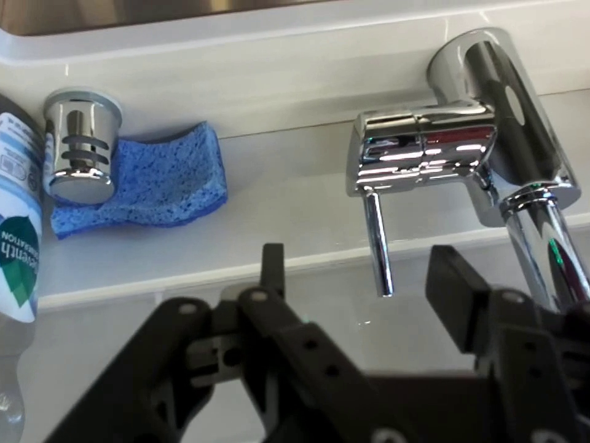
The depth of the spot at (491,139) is 25.1 centimetres.
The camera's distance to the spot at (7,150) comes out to 23.9 centimetres.
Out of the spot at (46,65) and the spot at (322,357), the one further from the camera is the spot at (46,65).
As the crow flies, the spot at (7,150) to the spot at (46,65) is 5.1 centimetres.
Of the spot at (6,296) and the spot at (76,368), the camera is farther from the spot at (76,368).
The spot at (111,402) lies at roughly 8.3 centimetres from the camera.
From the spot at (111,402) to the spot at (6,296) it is 17.1 centimetres.
